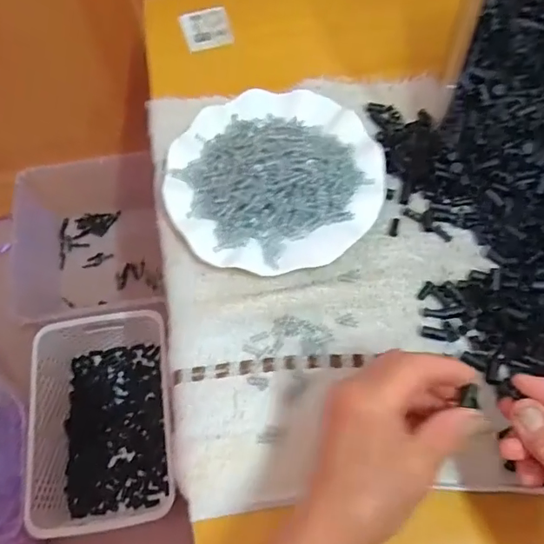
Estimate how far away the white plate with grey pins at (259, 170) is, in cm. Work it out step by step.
Opposite edges: (161, 185), (386, 184)
Real span: about 19.3 cm
Span in pixels = sqrt((386 - 161)^2 + (185 - 184)^2) = 225 px
Focal length: about 500 px
Depth = focal length * real span / span in pixels = 500 * 19.3 / 225 = 42.9 cm
